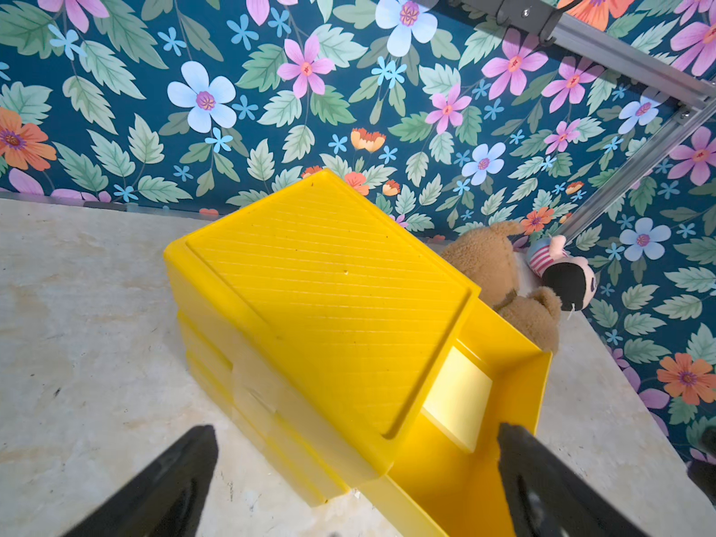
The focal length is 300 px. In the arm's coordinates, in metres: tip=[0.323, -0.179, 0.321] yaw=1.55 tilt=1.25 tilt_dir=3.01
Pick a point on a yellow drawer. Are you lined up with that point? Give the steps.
Yellow drawer: at (326, 301)
Going straight down, the gripper lands at: (266, 532)
Offset right in the image ≈ -0.001 m
Offset up in the image ≈ 0.113 m
Image right, in the arm's axes = (cos(yaw), sin(yaw)) = (cos(1.55), sin(1.55)) = (0.021, 1.000)
Image up, in the arm's axes = (-sin(yaw), cos(yaw)) = (-1.000, 0.021)
Move = offset right × image right + offset up × image up = -0.001 × (0.021, 1.000) + 0.113 × (-1.000, 0.021) = (-0.113, 0.001) m
New position = tip + move = (0.323, -0.179) + (-0.113, 0.001) = (0.210, -0.178) m
Distance to move = √((-0.113)² + 0.001²) = 0.113 m
Lined up (within 0.02 m)? 0.113 ≥ 0.02, so no
